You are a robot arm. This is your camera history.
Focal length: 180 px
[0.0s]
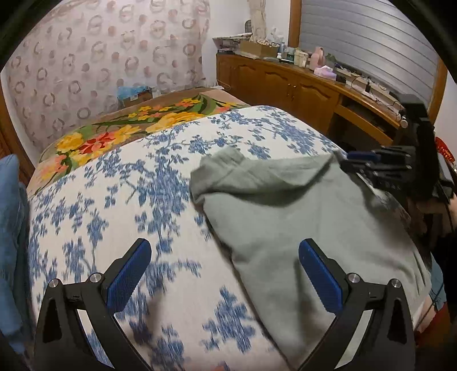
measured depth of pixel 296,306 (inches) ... 4
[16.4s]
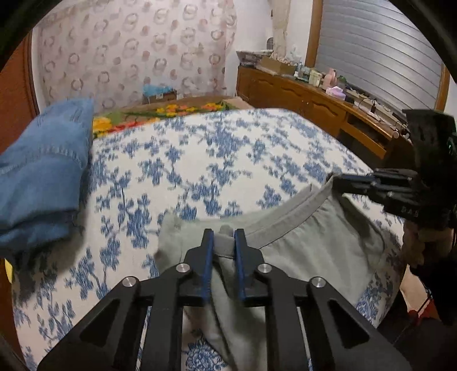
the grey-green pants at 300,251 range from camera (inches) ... 6
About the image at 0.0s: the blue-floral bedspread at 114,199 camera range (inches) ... 7
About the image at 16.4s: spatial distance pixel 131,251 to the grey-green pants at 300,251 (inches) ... 6
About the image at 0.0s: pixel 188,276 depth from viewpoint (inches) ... 5
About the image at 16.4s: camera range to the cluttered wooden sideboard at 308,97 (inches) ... 49
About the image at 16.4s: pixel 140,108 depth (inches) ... 43
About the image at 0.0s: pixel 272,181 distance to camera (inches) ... 7
